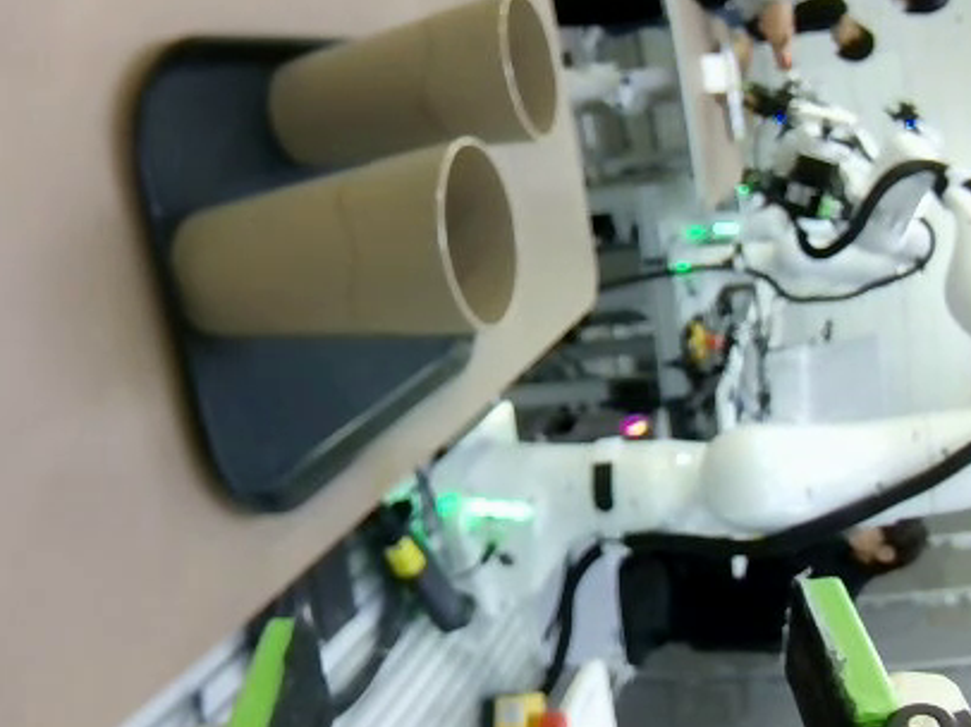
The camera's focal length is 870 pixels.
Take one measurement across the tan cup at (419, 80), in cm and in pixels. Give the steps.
Actual span ≈ 17.0 cm
Opposite edges: (270, 101), (555, 61)
Span in the image = √((555 − 270)² + (101 − 61)²) = 288 px
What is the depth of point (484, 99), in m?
0.439
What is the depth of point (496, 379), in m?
0.774
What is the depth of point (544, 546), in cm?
96.9
